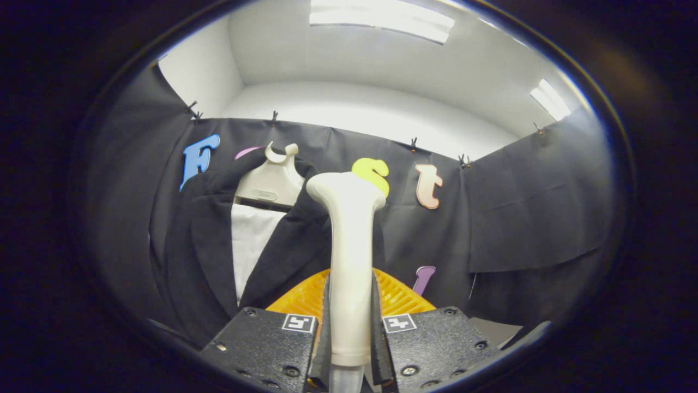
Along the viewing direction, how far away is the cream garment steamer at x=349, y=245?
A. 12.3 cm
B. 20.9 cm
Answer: A
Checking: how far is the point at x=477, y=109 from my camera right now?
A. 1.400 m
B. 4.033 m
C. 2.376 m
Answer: A
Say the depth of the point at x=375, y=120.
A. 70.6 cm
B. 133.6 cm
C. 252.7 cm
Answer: B
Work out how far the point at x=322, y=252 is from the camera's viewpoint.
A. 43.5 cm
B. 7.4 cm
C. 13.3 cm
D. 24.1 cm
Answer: D
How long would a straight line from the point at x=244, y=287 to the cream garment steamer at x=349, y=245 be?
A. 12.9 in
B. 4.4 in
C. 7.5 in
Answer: C
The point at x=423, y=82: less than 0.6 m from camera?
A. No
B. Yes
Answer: A
